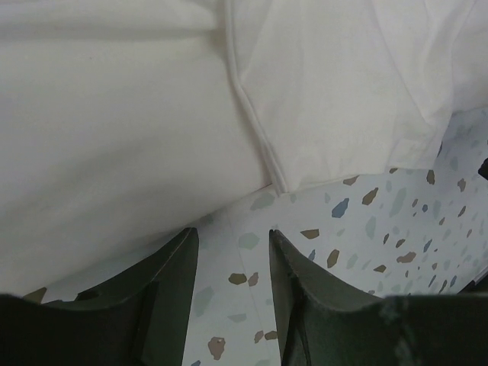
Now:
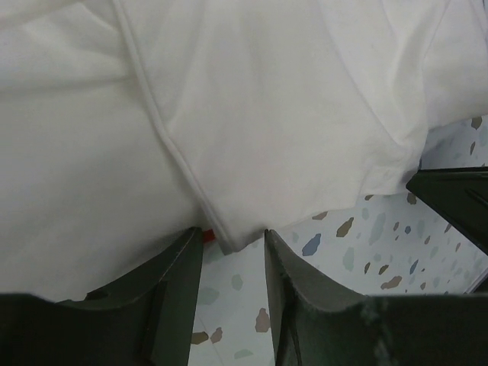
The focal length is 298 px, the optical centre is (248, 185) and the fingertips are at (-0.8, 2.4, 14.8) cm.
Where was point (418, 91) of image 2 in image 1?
[446, 73]
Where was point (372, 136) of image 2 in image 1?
[404, 109]
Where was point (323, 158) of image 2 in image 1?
[361, 124]
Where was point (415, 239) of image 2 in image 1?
[431, 218]
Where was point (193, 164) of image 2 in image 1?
[258, 109]
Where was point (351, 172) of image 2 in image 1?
[383, 140]
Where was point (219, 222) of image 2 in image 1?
[278, 164]
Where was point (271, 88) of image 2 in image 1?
[325, 54]
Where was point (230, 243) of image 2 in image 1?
[285, 184]
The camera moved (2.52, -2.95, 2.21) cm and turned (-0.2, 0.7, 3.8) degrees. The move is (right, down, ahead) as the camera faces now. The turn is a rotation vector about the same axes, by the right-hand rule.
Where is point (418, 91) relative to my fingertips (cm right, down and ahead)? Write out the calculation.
Match in image 1: (446, 73)
Lens distortion: small
With the camera's turn undone = (446, 73) rotated by (0.2, -0.7, -3.8) degrees = (433, 60)
Shift in y = 60 − 91 = -31 px
Pixels from centre = 60 − 185 = -125 px
Depth = (focal length × move down − pixels from centre × move ahead) / shift = (298 × (-2.95) − (-125) × 2.21) / (-31) = (-879.1 − (-276.25)) / (-31) = -602.85 / (-31) = 19.4 cm
Right of the camera = (x − centre x) × depth / focal length = (418 − 248) × 19.4 / 298 = 11.1 cm
Down from the camera = (y − centre y) × depth / focal length = (91 − 185) × 19.4 / 298 = -6.1 cm
Offset = (right, down, depth) − fingertips = (11.1, -6.1, 19.4) − (-0.8, 2.4, 14.8) = (11.9, -8.5, 4.6) cm
If I closed now, would that point be between the fingertips? no
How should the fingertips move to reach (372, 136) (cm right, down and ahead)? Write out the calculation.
Match in image 1: (404, 109)
Lens distortion: small
With the camera's turn undone = (404, 109) rotated by (0.2, -0.7, -3.8) degrees = (394, 98)
Shift in y = 98 − 136 = -38 px
Pixels from centre = 98 − 185 = -87 px
Depth = (focal length × move down − pixels from centre × move ahead) / shift = (298 × (-2.95) − (-87) × 2.21) / (-38) = (-879.1 − (-192.27)) / (-38) = -686.83 / (-38) = 18.1 cm
Right of the camera = (x − centre x) × depth / focal length = (372 − 248) × 18.1 / 298 = 7.5 cm
Down from the camera = (y − centre y) × depth / focal length = (136 − 185) × 18.1 / 298 = -3.0 cm
Offset = (right, down, depth) − fingertips = (7.5, -3.0, 18.1) − (-0.8, 2.4, 14.8) = (8.3, -5.4, 3.3) cm
If I closed now, would that point be between the fingertips? no
